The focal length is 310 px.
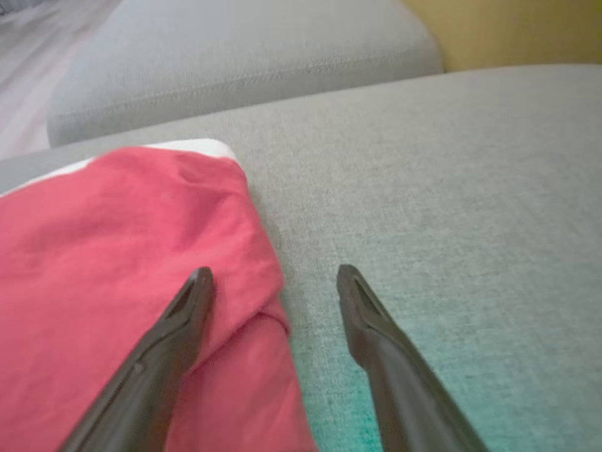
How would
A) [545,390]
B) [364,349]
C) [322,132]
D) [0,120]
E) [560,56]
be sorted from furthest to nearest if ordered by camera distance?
1. [0,120]
2. [560,56]
3. [322,132]
4. [545,390]
5. [364,349]

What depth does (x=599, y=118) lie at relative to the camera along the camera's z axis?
215 millimetres

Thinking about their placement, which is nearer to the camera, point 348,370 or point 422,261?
point 348,370

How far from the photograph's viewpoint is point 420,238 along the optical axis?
0.15 meters

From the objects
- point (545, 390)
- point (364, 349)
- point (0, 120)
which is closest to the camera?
point (364, 349)

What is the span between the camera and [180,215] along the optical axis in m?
0.12

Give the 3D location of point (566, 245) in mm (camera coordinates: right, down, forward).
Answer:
(116, 9, 143)

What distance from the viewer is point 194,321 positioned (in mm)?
82

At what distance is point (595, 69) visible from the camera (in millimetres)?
286

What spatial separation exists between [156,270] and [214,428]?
0.183 feet

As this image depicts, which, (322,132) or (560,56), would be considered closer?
(322,132)

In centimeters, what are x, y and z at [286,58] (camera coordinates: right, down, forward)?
(-1.8, -20.3, 39.2)

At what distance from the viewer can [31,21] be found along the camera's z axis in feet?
7.09

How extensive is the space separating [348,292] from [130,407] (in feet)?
0.21

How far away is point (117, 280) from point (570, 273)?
0.18 meters

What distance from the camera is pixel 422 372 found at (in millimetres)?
68

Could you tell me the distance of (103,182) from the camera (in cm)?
12.7

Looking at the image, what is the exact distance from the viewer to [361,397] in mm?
103

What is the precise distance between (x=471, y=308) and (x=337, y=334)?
0.176ft

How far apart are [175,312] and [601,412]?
0.455 ft

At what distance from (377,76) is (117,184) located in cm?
36.9

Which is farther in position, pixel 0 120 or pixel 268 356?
pixel 0 120

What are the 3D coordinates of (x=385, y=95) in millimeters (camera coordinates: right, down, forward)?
(65, -101, 255)
